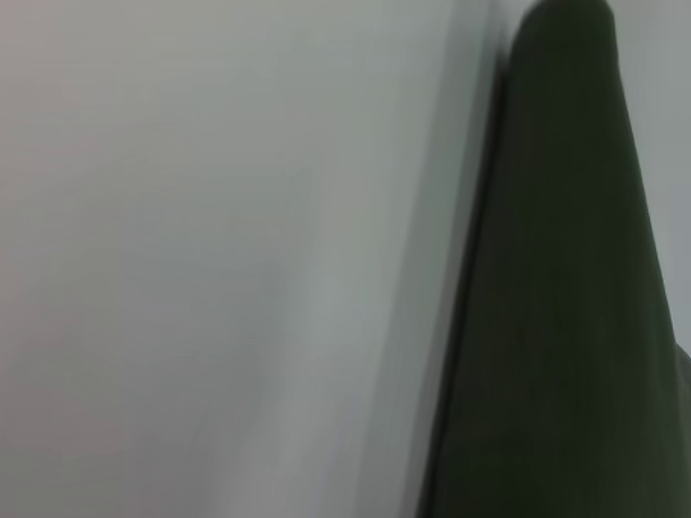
<question>What's the range from the camera to the spot at pixel (x=659, y=6)?</question>
<answer>About 673 mm.</answer>
<question>How distant is the spot at pixel (x=118, y=444) from the spot at pixel (x=579, y=190)?</question>
<answer>Estimated: 162 mm.</answer>
<question>Depth to the spot at pixel (x=47, y=191), please.</question>
<answer>The depth is 120 mm.</answer>
<question>In this image, is the spot at pixel (x=118, y=444) over 90 mm away from the camera? Reply YES or NO.</question>
<answer>YES</answer>
<question>For the spot at pixel (x=149, y=0) and the spot at pixel (x=555, y=59), whose distance to the camera is larger?</question>
<answer>The spot at pixel (x=555, y=59) lies farther out.</answer>
<question>Along the viewing direction, how far away is the spot at pixel (x=129, y=367)?</question>
<answer>130 mm or so.</answer>
<question>the depth at the spot at pixel (x=579, y=190)?</question>
<answer>Somewhere near 250 mm.</answer>
<question>How far off is the spot at pixel (x=555, y=59) from the spot at pixel (x=129, y=367)?</question>
<answer>About 190 mm apart.</answer>
